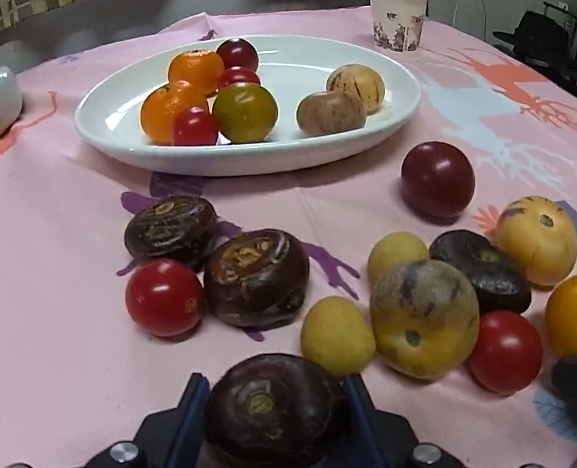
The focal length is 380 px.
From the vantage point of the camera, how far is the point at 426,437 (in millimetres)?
106

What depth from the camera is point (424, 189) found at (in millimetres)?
177

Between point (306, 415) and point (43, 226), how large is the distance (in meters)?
0.18

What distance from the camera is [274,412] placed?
0.308 ft

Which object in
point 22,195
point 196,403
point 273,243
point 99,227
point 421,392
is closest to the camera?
point 196,403

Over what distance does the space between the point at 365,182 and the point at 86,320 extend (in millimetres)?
159

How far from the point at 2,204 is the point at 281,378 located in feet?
0.75

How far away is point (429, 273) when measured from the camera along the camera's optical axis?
0.11 metres

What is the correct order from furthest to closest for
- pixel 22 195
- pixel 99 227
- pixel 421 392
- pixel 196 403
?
pixel 22 195, pixel 99 227, pixel 421 392, pixel 196 403

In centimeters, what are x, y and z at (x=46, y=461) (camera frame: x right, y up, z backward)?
(-8.7, -7.8, -9.4)

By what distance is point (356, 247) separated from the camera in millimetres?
171

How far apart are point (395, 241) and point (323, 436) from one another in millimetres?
80

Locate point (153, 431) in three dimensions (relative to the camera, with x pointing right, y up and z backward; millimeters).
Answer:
(-34, -49, -80)

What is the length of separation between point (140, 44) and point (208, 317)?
1.571ft

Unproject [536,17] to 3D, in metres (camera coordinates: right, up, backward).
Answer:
(0.825, 0.763, -0.896)

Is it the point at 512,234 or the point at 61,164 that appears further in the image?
the point at 61,164

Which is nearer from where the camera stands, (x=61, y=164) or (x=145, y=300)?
(x=145, y=300)

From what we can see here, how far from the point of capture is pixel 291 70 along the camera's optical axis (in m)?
0.33

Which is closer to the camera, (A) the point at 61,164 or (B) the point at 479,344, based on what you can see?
(B) the point at 479,344

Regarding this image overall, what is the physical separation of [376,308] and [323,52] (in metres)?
0.30

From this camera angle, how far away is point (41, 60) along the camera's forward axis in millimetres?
776

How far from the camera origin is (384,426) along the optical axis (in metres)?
0.08

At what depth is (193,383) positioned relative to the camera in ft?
0.33
